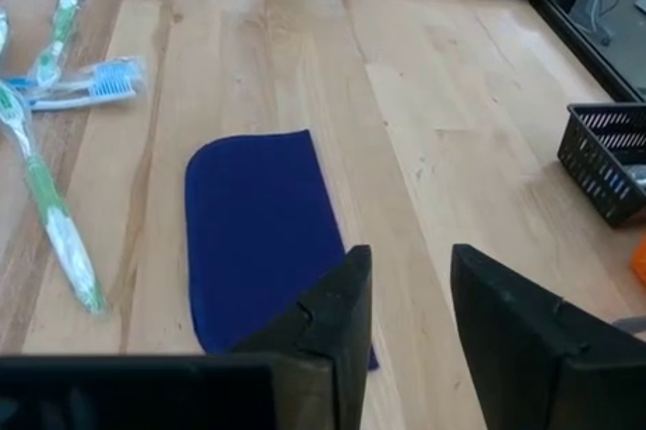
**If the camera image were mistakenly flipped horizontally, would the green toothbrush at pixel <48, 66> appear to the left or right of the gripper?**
right

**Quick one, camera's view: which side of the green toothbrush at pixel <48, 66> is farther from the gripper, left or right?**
left

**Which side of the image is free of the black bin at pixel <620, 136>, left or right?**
left

